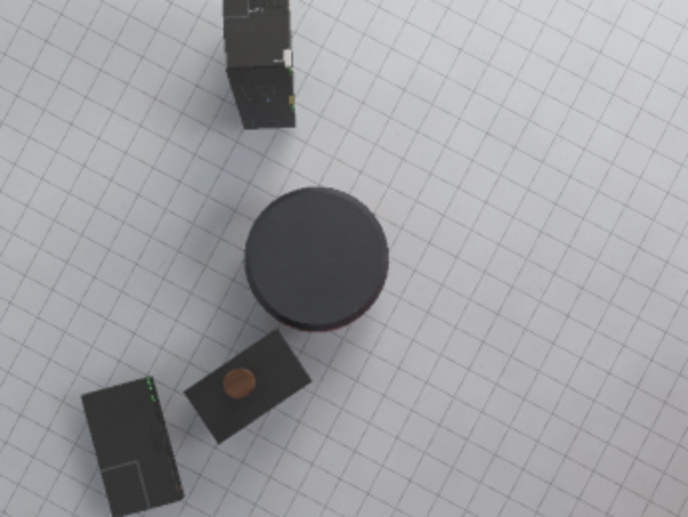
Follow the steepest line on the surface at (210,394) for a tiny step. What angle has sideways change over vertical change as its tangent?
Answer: ~90 degrees
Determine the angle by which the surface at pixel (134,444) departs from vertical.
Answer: ~90 degrees
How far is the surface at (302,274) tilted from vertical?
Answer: ~90 degrees
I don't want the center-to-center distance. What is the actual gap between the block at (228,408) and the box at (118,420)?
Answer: ~22 mm
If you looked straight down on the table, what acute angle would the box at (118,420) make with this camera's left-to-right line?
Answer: ~75 degrees
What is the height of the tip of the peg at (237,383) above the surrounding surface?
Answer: ~23 mm
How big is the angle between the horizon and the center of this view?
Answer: ~83 degrees
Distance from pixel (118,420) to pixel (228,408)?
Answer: ~72 mm
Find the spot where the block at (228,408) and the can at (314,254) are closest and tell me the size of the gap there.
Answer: ~5 mm
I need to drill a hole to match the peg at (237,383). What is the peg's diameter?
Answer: ~16 mm
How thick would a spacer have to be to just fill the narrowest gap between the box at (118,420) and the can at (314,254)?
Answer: ~80 mm
